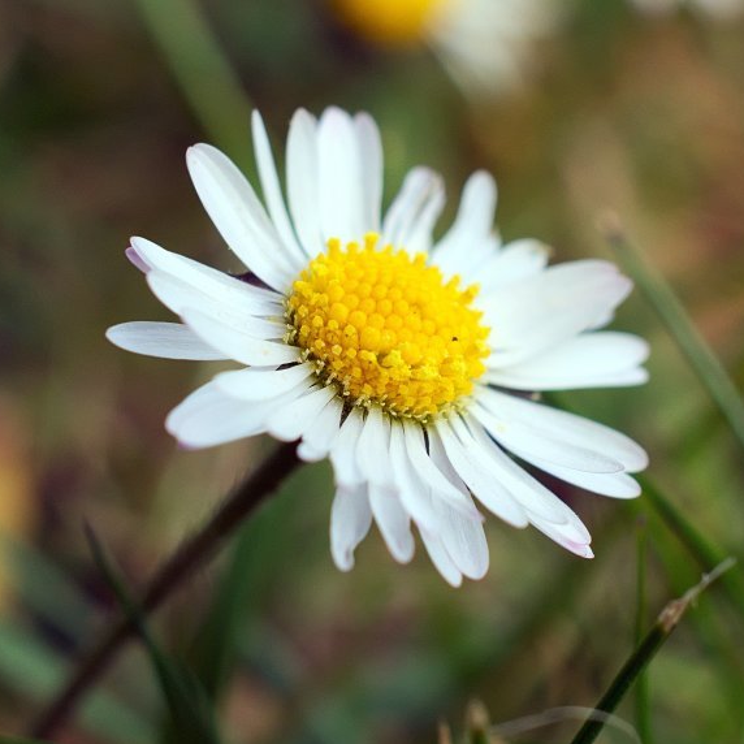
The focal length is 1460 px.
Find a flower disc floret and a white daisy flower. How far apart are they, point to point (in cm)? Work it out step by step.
Flower disc floret: pixel (388, 329), depth: about 5.5 cm
White daisy flower: pixel (392, 347), depth: about 5.5 cm
Gap across the image: about 0.1 cm
Depth gap = 5.5 - 5.5 = 0.0 cm
Distance = sqrt(gap across the image^2 + depth gap^2) = sqrt(0.1^2 + 0.0^2) = 0.1 cm
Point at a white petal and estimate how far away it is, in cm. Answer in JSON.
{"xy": [578, 363], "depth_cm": 6.0}
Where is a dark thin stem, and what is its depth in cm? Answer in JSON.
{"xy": [128, 628], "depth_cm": 5.6}
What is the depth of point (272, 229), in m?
0.06
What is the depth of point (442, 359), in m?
0.06
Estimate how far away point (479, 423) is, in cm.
5.8
